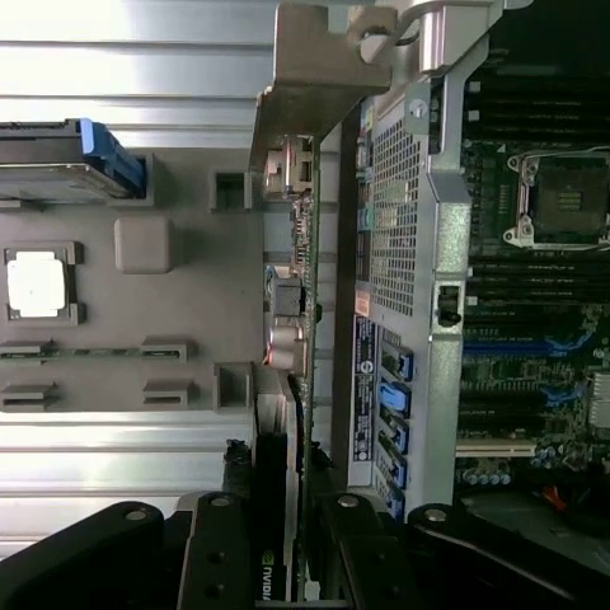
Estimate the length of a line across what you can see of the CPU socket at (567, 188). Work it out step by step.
Real span ≈ 7.5 cm
Edges: (567, 151), (567, 249)
Apparent span = 249 - 151 = 98 px
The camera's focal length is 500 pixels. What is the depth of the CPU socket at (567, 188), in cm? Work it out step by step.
Depth = focal length · real span / apparent span = 500 · 7.5 / 98 = 38.3 cm
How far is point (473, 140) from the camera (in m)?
0.376
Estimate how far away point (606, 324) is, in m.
0.398
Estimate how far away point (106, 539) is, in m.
0.089
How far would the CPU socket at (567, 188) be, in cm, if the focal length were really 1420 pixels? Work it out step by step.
Depth = focal length · real span / apparent span = 1420 · 7.5 / 98 = 108.7 cm
